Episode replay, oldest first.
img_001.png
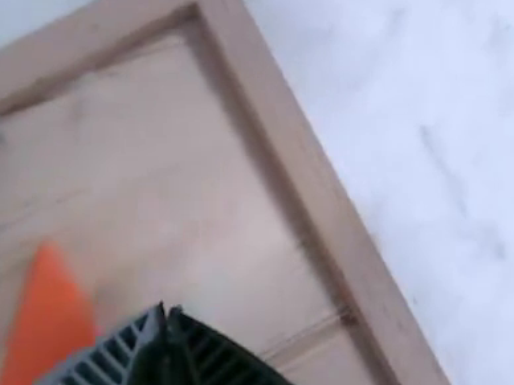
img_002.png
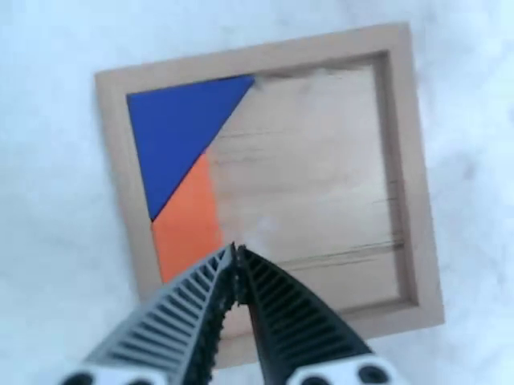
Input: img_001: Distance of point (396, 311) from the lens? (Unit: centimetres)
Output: 13.1 cm
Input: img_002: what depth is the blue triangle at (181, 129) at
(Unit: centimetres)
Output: 12.4 cm
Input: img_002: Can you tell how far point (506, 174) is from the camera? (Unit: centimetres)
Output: 14.1 cm
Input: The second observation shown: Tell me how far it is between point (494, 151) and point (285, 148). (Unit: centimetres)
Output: 8.0 cm
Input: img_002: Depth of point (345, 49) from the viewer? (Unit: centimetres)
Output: 12.9 cm
